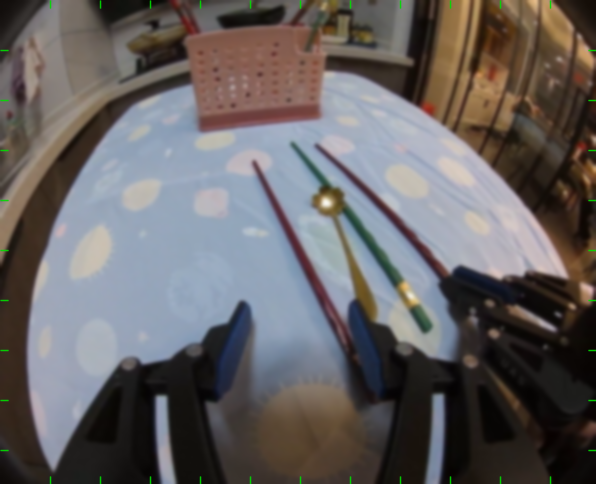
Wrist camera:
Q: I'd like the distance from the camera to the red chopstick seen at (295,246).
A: 17.3 centimetres.
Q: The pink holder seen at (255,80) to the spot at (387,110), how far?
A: 25.4 centimetres.
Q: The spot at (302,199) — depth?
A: 20.4 centimetres.
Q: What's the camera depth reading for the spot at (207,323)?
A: 13.5 centimetres.
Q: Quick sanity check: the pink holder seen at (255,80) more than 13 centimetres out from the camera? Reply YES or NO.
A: YES.
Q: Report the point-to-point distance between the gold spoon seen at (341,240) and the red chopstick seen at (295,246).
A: 3.6 centimetres.
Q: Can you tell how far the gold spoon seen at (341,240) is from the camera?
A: 17.9 centimetres.
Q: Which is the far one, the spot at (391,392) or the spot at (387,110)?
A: The spot at (387,110).
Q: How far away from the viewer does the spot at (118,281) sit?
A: 14.7 centimetres.
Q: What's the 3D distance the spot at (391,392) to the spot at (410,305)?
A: 9.4 centimetres.
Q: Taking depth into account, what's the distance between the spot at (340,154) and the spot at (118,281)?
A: 26.0 centimetres.
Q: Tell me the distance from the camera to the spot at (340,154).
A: 25.4 centimetres.
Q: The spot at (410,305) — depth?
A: 14.2 centimetres.
